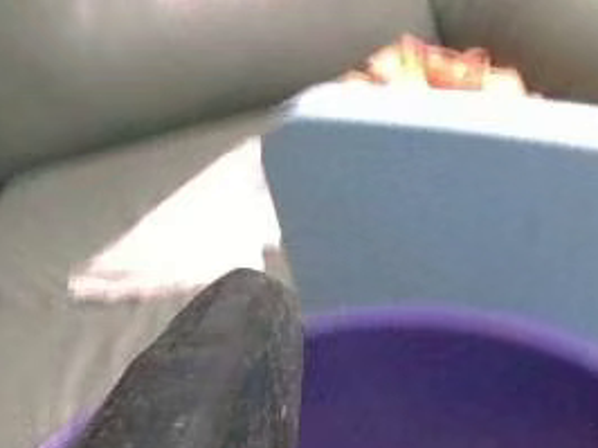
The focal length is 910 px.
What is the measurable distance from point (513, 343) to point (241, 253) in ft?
1.445

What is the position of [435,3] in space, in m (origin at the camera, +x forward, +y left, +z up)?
(1.013, -0.152, 0.246)

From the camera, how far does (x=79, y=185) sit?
927mm

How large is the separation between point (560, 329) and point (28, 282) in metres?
0.513

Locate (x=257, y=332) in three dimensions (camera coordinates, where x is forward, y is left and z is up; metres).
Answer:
(0.085, 0.004, -0.010)

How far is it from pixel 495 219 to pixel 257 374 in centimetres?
35.9

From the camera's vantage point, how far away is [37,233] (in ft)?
2.843

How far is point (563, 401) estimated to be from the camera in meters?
0.355

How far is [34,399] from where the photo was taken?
0.656 metres

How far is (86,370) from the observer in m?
0.673

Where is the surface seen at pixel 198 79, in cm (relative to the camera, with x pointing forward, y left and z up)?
(97.7, 10.0, 14.9)

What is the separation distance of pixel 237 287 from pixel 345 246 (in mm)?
397

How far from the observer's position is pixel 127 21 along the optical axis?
96.7cm

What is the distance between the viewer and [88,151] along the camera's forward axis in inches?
39.10

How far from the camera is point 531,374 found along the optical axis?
1.193ft

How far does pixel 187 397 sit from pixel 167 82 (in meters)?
0.923

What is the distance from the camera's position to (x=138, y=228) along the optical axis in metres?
0.822
